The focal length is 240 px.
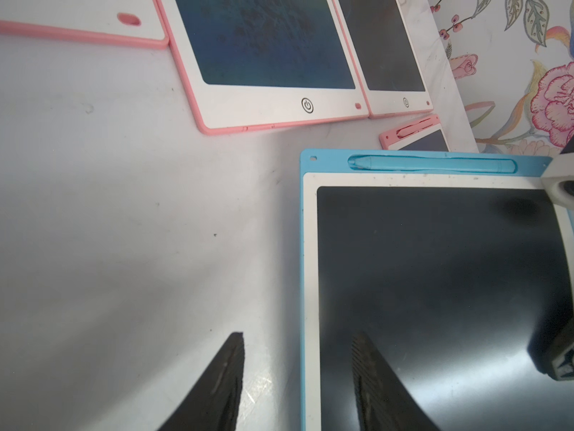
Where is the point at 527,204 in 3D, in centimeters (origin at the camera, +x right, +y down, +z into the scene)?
(16.9, -0.7, 16.0)

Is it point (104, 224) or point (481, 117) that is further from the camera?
point (481, 117)

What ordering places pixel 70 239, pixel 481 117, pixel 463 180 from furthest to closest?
pixel 481 117
pixel 463 180
pixel 70 239

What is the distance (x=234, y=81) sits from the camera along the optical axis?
0.544 feet

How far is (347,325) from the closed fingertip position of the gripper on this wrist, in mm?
52

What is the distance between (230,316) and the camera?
0.141 metres

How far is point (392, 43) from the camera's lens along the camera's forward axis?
0.324 metres

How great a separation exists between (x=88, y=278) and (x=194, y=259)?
4.4cm

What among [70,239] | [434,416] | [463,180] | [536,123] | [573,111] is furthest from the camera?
[536,123]

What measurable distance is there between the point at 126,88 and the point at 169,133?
28 mm

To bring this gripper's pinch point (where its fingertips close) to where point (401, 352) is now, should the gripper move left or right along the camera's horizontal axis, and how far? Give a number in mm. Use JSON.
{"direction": "right", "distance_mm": 62}

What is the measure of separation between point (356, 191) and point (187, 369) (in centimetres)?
13.1

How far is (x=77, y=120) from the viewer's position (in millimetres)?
117

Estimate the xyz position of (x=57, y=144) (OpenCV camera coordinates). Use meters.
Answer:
(-0.101, -0.030, 0.112)

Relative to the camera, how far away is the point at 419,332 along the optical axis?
0.463 ft

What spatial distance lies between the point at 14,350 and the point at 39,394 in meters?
0.018

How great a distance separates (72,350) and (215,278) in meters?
0.061

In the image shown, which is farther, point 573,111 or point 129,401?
point 573,111

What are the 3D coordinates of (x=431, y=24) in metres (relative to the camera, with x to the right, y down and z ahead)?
(0.285, -0.352, 0.452)

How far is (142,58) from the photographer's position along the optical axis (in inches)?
5.42

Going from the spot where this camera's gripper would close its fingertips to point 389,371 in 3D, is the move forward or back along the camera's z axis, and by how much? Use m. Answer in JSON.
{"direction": "back", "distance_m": 0.024}

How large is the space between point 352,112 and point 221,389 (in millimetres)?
236

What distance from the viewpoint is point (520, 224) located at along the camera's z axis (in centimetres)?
15.8

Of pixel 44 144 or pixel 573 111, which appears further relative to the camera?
pixel 573 111

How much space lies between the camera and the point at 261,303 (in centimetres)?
15.3

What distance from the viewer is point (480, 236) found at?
6.09 inches

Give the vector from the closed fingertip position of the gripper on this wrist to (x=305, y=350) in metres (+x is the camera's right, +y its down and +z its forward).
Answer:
(0.005, 0.020, 0.037)
